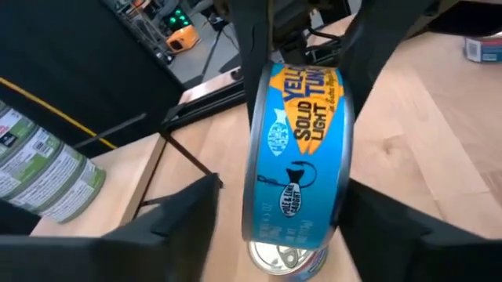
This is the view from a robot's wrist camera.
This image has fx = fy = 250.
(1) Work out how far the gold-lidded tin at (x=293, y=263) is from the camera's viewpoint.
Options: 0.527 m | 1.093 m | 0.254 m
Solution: 0.254 m
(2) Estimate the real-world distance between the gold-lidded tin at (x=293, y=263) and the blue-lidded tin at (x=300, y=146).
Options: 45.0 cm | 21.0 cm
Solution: 21.0 cm
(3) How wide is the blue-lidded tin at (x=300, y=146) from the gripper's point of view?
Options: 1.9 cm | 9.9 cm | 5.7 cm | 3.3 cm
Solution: 3.3 cm
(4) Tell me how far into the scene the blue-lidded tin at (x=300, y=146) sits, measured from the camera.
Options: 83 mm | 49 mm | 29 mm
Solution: 83 mm
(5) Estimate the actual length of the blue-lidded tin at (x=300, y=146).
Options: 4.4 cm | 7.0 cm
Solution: 7.0 cm
